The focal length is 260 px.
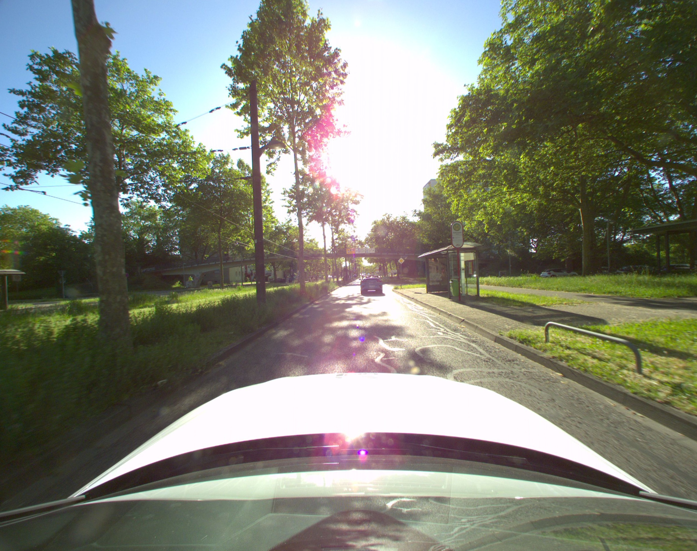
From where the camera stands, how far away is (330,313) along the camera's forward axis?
33.4ft

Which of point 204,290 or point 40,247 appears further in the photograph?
point 40,247

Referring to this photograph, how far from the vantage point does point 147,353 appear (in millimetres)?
3316

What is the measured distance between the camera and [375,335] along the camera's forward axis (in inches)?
253

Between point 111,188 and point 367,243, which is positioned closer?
point 111,188

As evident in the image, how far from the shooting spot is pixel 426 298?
13421 mm

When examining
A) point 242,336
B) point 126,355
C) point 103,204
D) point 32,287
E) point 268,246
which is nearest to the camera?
point 126,355

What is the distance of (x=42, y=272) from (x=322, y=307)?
167 feet

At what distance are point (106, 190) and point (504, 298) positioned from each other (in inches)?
474

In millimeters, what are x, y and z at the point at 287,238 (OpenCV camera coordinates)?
(-17123, -8918, 67207)

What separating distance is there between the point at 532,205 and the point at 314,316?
1023 inches

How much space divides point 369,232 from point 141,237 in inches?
1968

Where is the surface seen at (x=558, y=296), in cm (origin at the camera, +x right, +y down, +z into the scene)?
(841, 92, 1066)

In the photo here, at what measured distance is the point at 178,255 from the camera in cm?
5998

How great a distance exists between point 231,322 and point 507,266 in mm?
53037

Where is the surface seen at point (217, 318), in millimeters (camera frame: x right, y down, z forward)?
(-3872, 1259, 7461)

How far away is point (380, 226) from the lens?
207 feet

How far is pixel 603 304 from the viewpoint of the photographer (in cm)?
857

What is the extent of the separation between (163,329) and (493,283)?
20684 mm

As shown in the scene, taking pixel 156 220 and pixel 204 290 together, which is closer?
pixel 204 290

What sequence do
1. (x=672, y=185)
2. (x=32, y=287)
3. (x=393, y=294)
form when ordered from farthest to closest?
(x=32, y=287) → (x=672, y=185) → (x=393, y=294)

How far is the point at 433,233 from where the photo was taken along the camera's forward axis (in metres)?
56.0

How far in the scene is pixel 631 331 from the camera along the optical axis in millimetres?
5024
